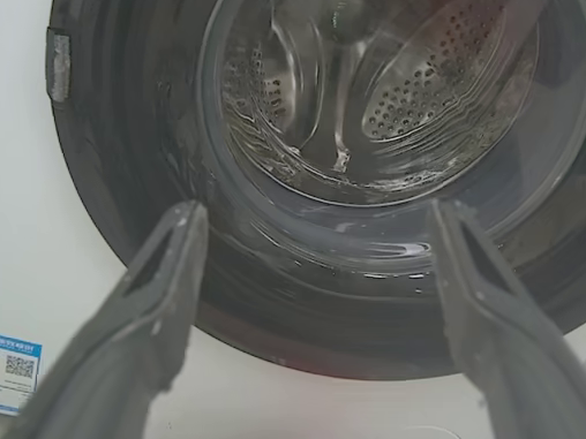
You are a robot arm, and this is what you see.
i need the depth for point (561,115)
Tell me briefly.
The camera is separated from point (561,115) by 444mm.
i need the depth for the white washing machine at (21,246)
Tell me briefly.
The camera is separated from the white washing machine at (21,246) by 508mm.
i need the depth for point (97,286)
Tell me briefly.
The camera is separated from point (97,286) by 527mm.
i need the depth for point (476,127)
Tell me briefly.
The camera is separated from point (476,127) by 498mm.
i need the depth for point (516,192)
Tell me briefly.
The camera is separated from point (516,192) by 490mm.
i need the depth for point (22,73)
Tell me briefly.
The camera is separated from point (22,73) by 422mm.
